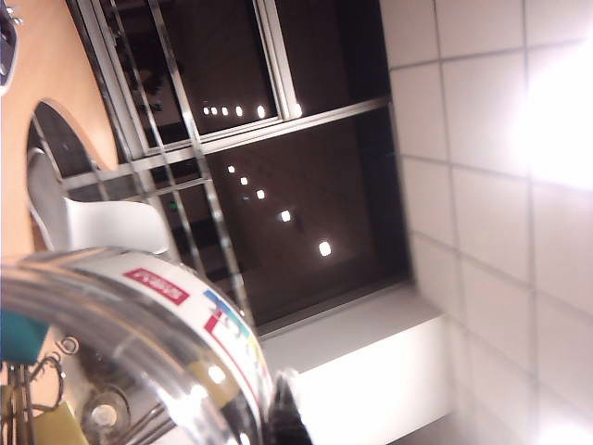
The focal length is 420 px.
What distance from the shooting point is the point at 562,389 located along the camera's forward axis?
205.3 centimetres

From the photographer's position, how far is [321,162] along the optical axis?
3.111 metres

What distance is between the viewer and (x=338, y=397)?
9.449 feet

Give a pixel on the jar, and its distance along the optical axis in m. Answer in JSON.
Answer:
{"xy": [138, 324], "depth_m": 0.085}

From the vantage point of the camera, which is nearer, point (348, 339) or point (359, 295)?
point (348, 339)

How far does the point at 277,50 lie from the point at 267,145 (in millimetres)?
620

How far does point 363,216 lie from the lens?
3.329 m

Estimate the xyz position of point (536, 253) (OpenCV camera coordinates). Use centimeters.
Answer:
(109.7, 15.2, 198.6)

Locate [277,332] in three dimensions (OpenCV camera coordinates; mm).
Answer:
(-187, 849, 3219)

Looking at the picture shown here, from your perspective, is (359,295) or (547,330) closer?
(547,330)

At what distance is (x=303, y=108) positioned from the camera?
9.779ft

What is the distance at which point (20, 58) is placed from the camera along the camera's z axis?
752 mm

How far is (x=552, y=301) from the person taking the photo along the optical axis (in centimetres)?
196.7

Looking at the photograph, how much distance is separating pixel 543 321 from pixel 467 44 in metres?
1.386

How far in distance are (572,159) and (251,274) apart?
2.181 meters

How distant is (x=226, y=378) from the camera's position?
88 mm

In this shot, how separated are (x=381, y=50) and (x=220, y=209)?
151.8 cm

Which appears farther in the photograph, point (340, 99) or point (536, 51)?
point (340, 99)
